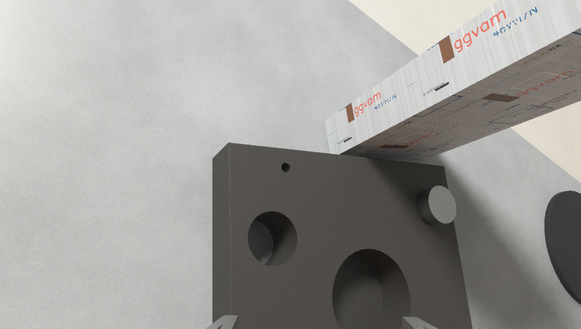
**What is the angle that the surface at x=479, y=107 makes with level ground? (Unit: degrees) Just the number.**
90

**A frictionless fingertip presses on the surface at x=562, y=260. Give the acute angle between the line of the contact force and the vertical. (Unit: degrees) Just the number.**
0

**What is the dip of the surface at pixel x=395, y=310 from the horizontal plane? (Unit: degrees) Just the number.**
90

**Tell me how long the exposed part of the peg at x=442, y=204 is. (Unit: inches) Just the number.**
0.3

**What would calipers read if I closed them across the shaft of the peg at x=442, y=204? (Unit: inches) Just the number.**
0.8

